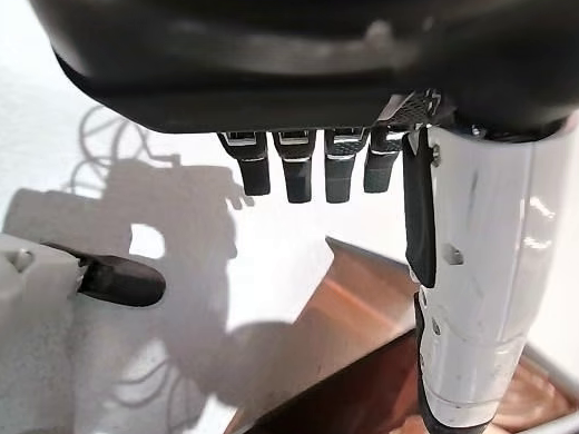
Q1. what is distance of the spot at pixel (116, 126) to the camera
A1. 57.6 centimetres.

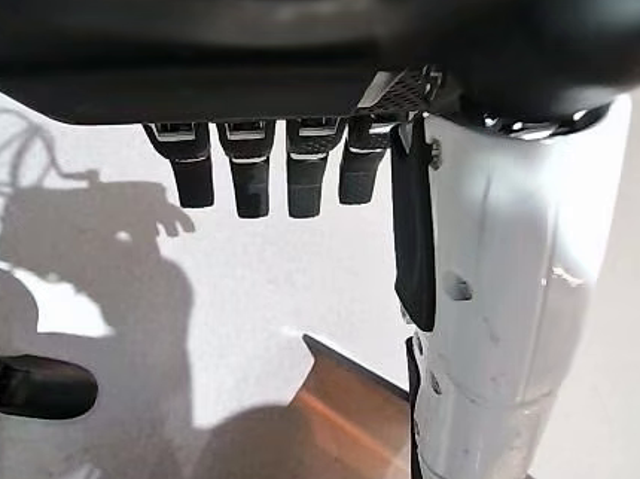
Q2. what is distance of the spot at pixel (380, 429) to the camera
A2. 71.8 centimetres.

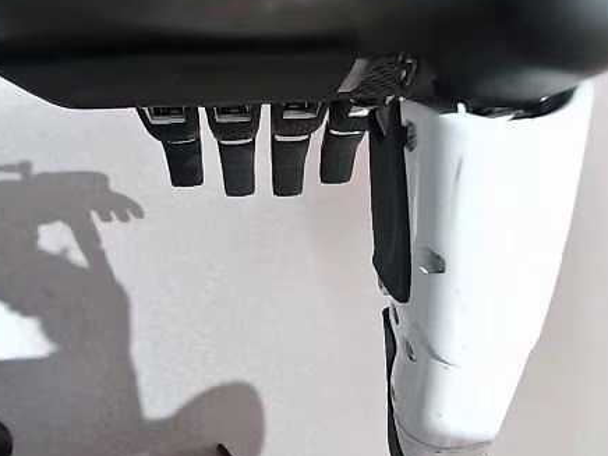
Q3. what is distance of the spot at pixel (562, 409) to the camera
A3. 123.2 centimetres.

